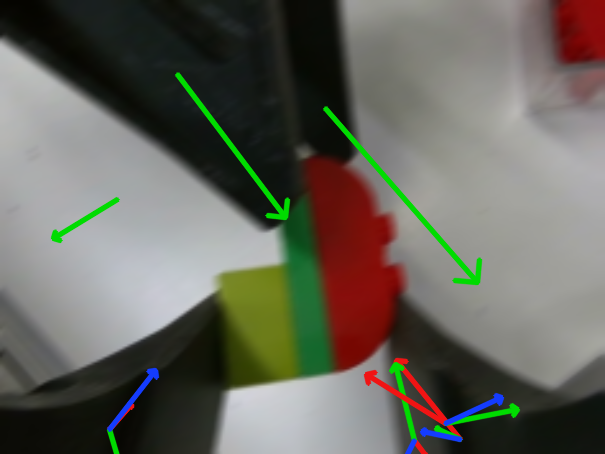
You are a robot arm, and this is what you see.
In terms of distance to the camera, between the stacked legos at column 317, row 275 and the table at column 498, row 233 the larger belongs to the table.
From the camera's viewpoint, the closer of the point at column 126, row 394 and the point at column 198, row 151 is the point at column 126, row 394.
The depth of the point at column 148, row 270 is 29.8 cm.
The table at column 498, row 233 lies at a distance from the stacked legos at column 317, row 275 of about 15.6 cm.
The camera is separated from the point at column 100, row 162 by 31.6 cm.
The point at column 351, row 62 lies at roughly 27.9 cm from the camera.
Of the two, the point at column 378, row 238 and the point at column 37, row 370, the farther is the point at column 37, row 370.
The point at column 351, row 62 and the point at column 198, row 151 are 20.1 cm apart.
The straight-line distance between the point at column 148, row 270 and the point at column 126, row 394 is 23.6 cm.
